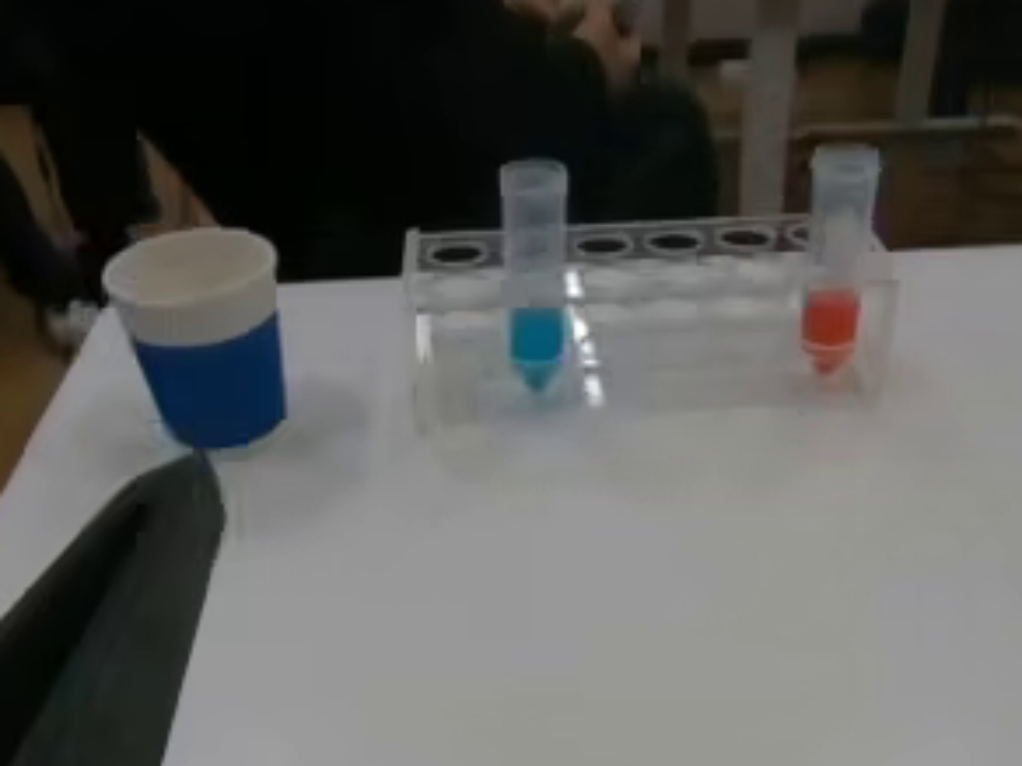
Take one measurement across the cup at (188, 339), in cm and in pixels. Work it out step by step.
Real size ~ 6.3 cm
Opposite edges: (135, 344), (279, 333)
Size in the image = sqrt((279 - 135)**2 + (344 - 333)**2) = 144 px
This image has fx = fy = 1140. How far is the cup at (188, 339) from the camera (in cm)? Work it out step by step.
Distance from the camera = focal length * real size / size in the image = 1140 * 6.3 / 144 = 49.9 cm
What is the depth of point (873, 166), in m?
0.514
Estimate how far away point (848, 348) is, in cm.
56.3
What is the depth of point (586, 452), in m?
0.545
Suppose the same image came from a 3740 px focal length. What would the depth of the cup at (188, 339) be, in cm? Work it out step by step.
Distance from the camera = focal length * real size / size in the image = 3740 * 6.3 / 144 = 163.6 cm
